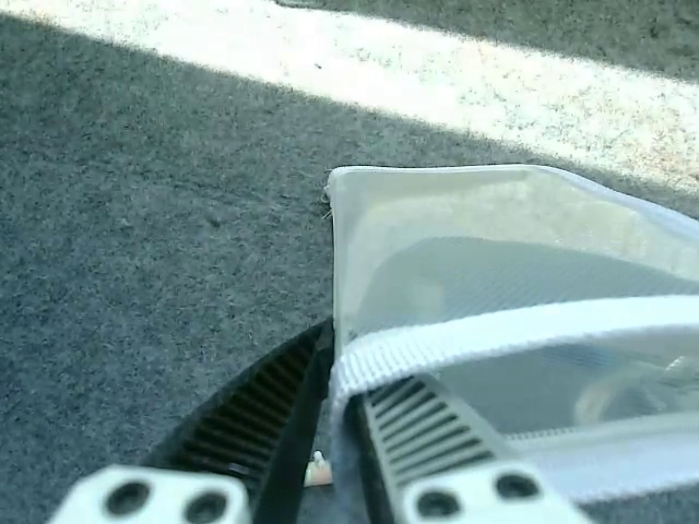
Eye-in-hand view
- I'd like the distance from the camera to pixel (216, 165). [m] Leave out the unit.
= 0.297
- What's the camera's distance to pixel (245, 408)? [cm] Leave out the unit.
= 9.9
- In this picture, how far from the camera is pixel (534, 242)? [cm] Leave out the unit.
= 26.7
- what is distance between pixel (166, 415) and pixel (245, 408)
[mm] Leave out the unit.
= 204
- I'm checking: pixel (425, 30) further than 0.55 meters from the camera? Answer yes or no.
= No.
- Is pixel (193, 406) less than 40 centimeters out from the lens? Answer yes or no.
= Yes.
